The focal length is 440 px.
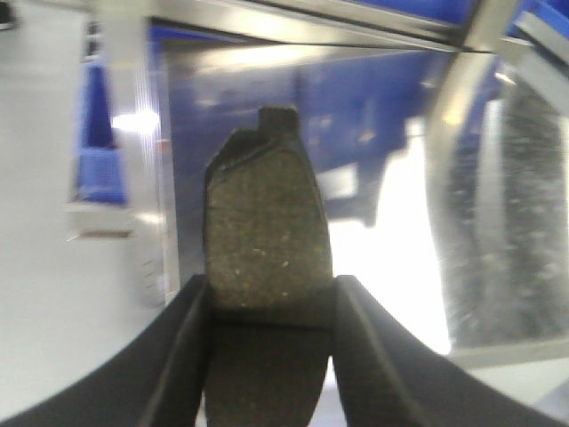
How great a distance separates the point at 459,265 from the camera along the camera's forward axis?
1.395 feet

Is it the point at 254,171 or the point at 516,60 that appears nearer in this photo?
the point at 254,171

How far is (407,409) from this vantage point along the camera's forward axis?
6.8cm

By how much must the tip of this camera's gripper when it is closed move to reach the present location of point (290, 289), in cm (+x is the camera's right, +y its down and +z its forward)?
(0.4, -0.6, -0.7)

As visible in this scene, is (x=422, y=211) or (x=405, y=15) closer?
(x=422, y=211)

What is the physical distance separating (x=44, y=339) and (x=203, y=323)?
1.19m

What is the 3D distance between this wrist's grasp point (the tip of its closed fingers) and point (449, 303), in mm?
318

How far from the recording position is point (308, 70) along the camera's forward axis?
2.192 feet

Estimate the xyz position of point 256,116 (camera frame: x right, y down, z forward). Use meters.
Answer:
(-0.021, -0.101, 0.562)

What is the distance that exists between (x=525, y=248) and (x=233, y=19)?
50.7cm

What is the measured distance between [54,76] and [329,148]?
1.48m

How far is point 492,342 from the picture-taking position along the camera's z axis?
0.36 m

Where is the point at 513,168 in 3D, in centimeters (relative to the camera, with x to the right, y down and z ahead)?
(30.3, -3.3, 55.4)

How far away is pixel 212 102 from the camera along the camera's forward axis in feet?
1.86

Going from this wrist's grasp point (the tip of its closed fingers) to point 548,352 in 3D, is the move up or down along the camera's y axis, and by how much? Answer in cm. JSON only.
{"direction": "down", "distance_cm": 10.0}

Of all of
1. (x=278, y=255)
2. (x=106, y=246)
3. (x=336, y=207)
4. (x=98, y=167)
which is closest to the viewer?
(x=278, y=255)

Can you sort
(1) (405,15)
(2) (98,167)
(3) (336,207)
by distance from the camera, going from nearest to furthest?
(3) (336,207), (1) (405,15), (2) (98,167)

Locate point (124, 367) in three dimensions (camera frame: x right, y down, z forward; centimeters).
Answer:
(-2.5, 2.9, 7.4)

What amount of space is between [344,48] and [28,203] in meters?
1.06

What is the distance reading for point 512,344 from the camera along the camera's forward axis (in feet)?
1.20

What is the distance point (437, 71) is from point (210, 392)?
2.375 ft

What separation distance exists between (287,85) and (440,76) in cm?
27.0

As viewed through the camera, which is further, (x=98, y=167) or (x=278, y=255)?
(x=98, y=167)

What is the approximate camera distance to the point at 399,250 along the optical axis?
0.43 m

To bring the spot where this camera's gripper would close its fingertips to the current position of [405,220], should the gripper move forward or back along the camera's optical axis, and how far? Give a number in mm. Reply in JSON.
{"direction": "forward", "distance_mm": 339}

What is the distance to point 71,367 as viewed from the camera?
106.9 centimetres

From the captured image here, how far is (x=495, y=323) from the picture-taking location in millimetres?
380
